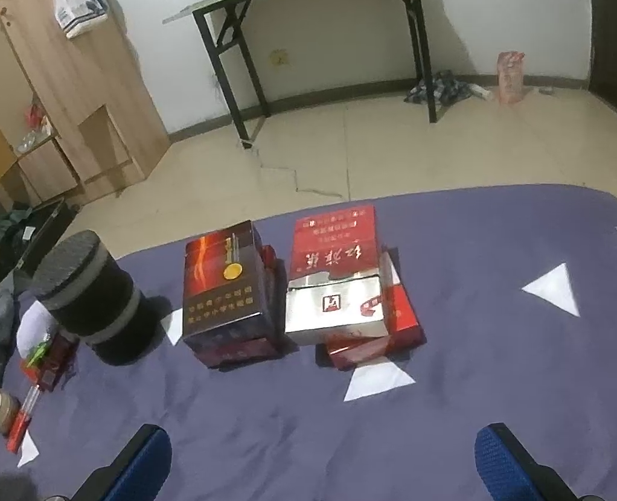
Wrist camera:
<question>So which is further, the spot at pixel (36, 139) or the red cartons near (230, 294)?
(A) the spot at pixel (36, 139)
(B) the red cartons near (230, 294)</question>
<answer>A</answer>
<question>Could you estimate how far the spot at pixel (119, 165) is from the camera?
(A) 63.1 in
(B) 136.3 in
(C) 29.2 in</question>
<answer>A</answer>
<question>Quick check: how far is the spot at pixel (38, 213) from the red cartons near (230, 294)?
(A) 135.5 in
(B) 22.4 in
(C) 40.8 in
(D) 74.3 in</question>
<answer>D</answer>
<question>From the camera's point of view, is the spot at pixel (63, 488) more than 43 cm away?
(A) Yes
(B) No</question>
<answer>B</answer>
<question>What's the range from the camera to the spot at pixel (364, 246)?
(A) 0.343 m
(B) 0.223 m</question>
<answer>B</answer>
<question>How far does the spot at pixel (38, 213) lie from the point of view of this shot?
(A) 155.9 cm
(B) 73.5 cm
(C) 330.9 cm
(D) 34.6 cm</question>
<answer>A</answer>
